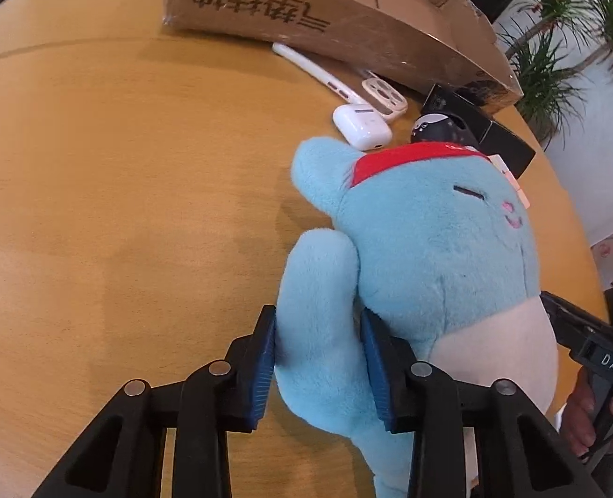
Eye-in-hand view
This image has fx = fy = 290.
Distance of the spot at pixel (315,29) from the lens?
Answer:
21.5 cm
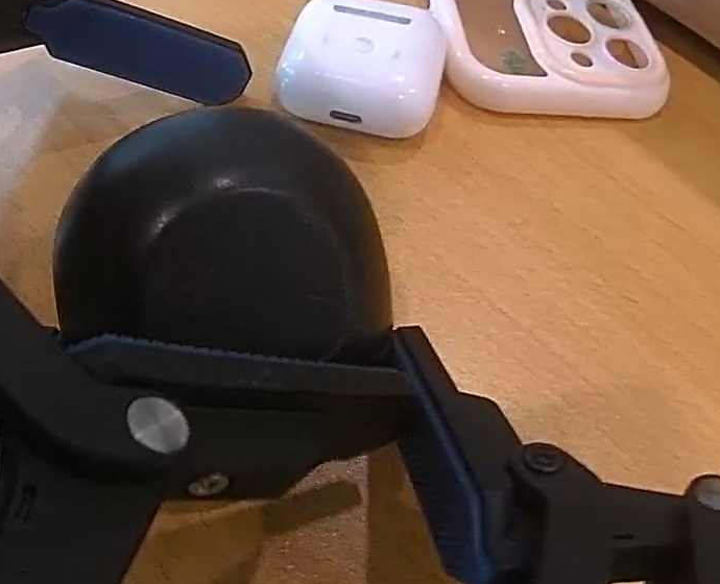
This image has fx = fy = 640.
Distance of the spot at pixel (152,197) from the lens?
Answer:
9.7 cm
